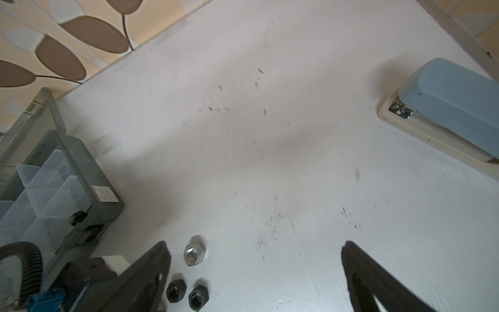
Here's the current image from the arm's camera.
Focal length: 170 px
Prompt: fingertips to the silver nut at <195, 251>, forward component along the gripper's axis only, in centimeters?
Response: ~9.3 cm

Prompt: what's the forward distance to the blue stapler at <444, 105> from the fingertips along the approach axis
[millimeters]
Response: ~87 mm

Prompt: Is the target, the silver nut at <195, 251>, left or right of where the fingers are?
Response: Left

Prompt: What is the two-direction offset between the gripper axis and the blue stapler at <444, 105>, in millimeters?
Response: Right: 159 mm; up: 56 mm

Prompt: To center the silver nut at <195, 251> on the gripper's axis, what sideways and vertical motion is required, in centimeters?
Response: Left: 8.1 cm; down: 13.0 cm

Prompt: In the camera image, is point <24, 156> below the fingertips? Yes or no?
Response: No

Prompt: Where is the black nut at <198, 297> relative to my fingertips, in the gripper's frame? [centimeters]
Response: Left: 7.2 cm; down: 16.4 cm; forward: 5.9 cm

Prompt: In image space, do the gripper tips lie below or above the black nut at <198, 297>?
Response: Above

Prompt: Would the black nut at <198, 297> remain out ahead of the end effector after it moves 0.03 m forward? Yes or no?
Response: Yes

